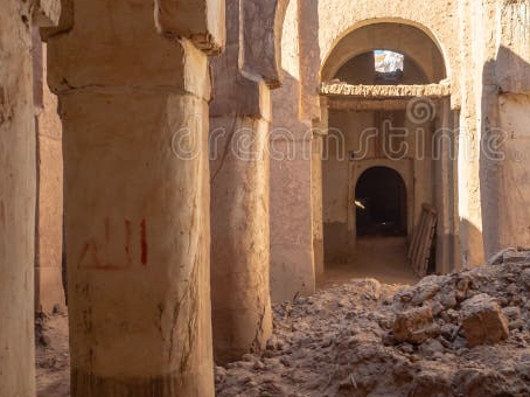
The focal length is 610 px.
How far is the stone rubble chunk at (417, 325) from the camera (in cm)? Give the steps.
Edges: (390, 328), (438, 328)
Real size ≈ 31.9 cm
Size in the image = 438 − 390 = 48 px
Depth = focal length × real size ÷ size in the image = 610 × 31.9 ÷ 48 = 405.4 cm
